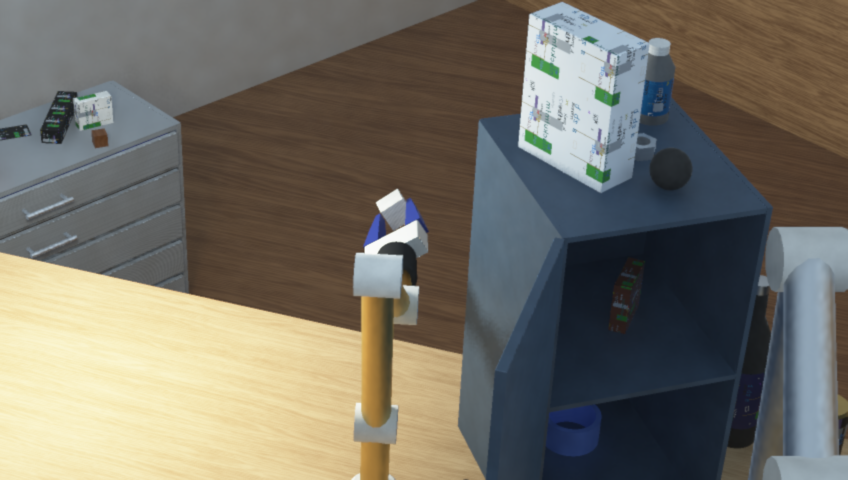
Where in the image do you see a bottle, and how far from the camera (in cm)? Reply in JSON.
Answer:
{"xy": [657, 84], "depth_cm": 224.9}

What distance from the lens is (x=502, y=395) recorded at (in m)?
1.818

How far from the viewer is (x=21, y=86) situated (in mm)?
4450

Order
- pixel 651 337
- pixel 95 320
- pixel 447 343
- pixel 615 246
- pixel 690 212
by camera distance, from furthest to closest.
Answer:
pixel 447 343, pixel 95 320, pixel 615 246, pixel 651 337, pixel 690 212

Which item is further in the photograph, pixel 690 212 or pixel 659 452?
pixel 659 452

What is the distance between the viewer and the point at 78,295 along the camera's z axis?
284.3cm

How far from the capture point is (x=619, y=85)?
6.711ft

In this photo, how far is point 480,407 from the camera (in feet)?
8.065

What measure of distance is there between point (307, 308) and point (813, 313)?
2257mm

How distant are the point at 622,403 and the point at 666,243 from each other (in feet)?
1.125

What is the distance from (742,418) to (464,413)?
0.439 m

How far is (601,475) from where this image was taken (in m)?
2.492

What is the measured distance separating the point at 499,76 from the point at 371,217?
956 millimetres

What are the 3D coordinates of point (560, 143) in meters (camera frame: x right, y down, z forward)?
(0.183, -0.129, 2.151)

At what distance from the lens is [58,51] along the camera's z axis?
4488 millimetres

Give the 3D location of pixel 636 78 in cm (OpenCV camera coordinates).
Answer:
(27.3, -20.8, 206.5)

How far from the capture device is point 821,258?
205.4 cm

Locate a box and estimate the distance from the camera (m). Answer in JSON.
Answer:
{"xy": [582, 95], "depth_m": 2.086}

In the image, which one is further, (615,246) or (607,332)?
(615,246)
